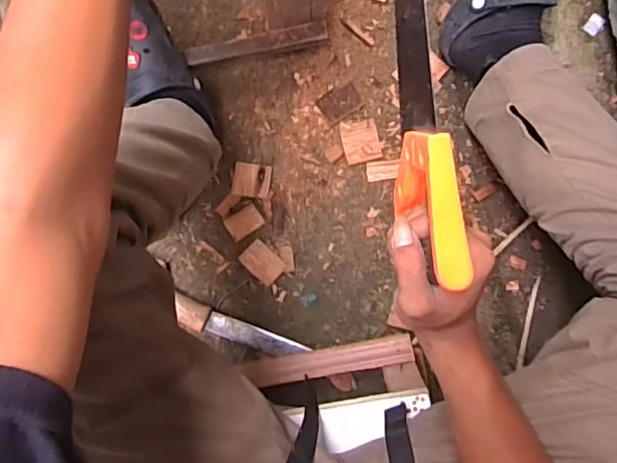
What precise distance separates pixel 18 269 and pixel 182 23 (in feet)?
2.180

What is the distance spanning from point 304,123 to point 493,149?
0.880 ft

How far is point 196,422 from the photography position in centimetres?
40.7

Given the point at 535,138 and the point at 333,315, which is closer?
the point at 535,138

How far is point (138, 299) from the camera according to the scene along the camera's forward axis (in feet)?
1.210

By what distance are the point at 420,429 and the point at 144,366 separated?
0.299 metres

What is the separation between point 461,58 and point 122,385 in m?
0.606

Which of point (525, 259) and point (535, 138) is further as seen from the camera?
point (525, 259)

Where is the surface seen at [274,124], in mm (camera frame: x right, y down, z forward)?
(-50, -157, 805)

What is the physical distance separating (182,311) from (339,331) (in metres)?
0.230

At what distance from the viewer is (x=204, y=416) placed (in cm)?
41.6

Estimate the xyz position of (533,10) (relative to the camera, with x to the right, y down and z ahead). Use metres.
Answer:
(0.286, -0.280, 0.699)

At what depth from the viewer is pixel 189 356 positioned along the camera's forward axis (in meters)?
0.420

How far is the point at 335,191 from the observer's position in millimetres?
807

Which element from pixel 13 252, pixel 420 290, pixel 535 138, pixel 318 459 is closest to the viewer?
pixel 13 252

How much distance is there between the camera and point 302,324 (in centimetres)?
81.3

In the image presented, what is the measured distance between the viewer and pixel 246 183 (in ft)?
2.637

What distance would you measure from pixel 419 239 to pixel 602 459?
0.272 metres

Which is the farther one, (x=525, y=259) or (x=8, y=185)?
(x=525, y=259)

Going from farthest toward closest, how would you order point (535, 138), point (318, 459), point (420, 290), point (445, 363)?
point (535, 138) → point (318, 459) → point (445, 363) → point (420, 290)

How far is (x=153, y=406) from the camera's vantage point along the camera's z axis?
0.375 metres

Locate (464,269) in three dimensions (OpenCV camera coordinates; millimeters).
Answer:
(98, 24, 348)

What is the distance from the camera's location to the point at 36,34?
0.914 ft
